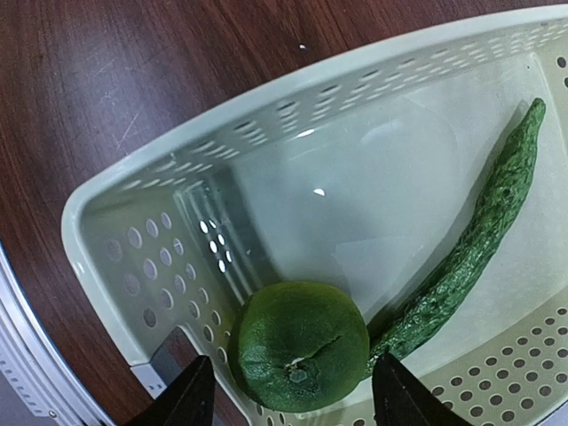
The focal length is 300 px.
1. Gripper's leading side when heading for the long bumpy cucumber, camera view: left or right?
Right.
2. If the photo is rotated 180 degrees, on which side of the long bumpy cucumber does the round green pepper at 301,347 appear, left or right?
Right.
